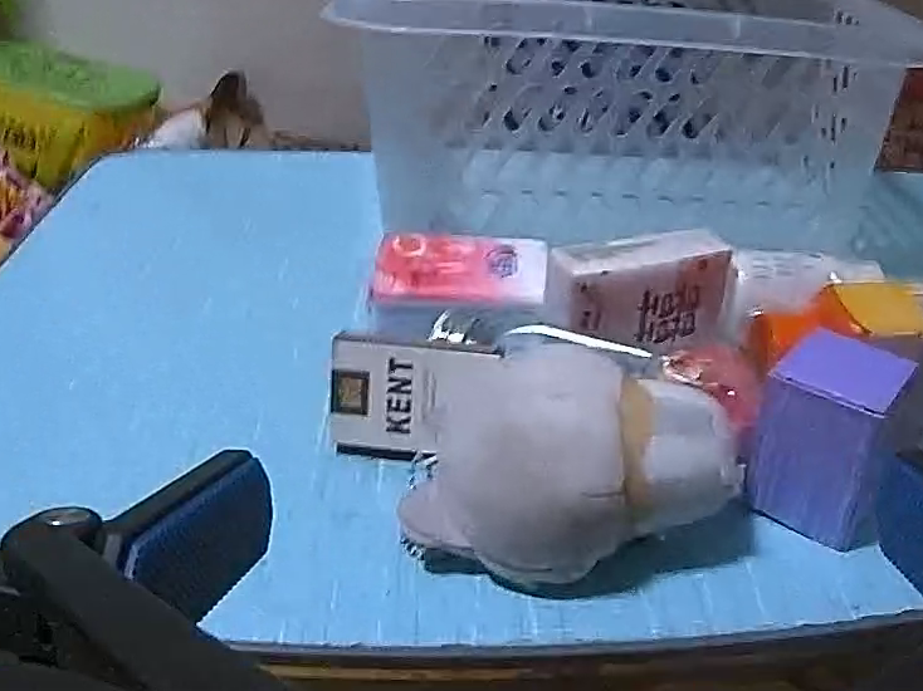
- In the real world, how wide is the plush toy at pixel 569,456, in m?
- Approximately 0.076 m
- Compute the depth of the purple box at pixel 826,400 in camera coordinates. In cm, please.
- Approximately 26.2 cm
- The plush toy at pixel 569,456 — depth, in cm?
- Approximately 24.1 cm
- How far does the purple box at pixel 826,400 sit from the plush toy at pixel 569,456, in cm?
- Approximately 7.8 cm
